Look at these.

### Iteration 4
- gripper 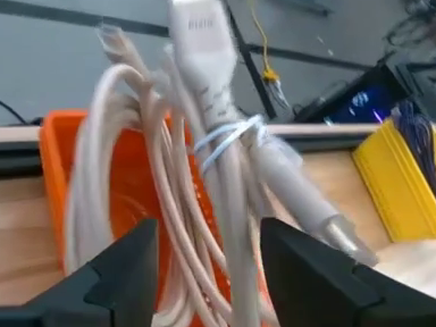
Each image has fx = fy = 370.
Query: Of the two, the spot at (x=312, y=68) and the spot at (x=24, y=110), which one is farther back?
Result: the spot at (x=312, y=68)
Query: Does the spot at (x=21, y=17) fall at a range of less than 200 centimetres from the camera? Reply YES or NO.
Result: YES
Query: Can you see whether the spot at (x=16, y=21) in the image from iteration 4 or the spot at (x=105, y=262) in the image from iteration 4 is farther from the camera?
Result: the spot at (x=16, y=21) in the image from iteration 4

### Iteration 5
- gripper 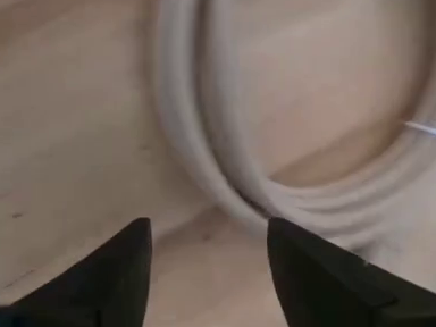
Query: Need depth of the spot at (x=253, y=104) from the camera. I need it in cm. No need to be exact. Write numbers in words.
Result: thirteen centimetres
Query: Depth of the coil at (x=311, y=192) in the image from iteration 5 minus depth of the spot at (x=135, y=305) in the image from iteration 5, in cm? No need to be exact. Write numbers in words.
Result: six centimetres
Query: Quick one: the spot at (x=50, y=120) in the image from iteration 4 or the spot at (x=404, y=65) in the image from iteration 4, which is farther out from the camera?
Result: the spot at (x=404, y=65) in the image from iteration 4
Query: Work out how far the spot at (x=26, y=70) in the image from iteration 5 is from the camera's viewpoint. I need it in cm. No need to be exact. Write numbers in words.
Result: nine centimetres
